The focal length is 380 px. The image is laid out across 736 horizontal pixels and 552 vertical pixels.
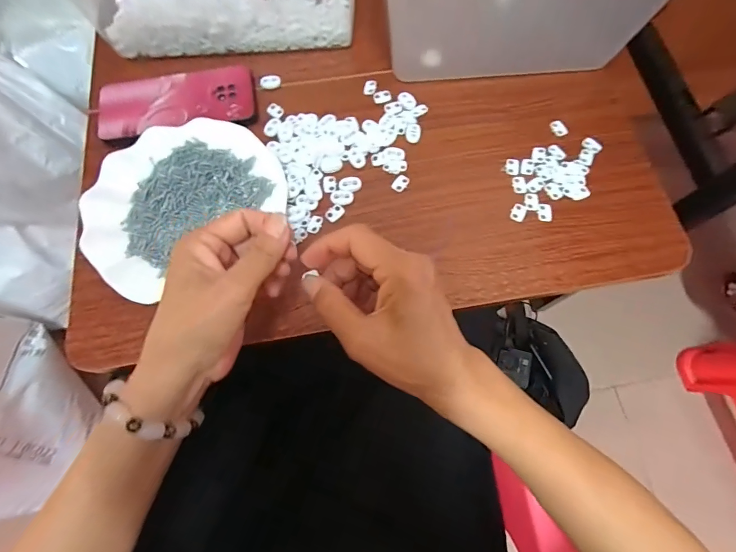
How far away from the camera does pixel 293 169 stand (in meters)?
0.39

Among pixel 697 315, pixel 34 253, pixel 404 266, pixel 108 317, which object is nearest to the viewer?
pixel 404 266

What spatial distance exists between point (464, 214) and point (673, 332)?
76.4cm

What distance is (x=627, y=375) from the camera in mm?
828

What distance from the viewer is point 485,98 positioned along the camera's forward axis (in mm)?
420

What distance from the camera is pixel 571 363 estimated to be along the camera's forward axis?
0.81 meters

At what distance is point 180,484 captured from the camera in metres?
0.43

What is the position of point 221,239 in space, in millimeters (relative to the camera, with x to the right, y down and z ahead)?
(-96, -24, 251)

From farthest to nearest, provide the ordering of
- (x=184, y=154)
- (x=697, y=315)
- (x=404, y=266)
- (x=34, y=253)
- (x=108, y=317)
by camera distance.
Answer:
(x=697, y=315), (x=34, y=253), (x=184, y=154), (x=108, y=317), (x=404, y=266)

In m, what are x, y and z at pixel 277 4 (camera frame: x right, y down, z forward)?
(-0.105, -0.317, 0.445)

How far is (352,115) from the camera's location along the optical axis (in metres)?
0.41

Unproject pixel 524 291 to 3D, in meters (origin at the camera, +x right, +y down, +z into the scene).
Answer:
(0.145, 0.014, 0.352)

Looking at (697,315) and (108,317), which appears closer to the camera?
(108,317)

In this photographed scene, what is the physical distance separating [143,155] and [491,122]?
1.185ft

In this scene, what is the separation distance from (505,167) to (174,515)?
51.9cm

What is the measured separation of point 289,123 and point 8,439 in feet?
2.19

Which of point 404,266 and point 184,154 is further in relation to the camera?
point 184,154

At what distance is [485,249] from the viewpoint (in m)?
0.37

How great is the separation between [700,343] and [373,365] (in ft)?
3.05

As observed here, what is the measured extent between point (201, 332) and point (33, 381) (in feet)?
2.08

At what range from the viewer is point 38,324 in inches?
26.17

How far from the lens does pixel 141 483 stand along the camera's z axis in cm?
24.3

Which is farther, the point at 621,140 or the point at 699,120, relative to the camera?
the point at 699,120
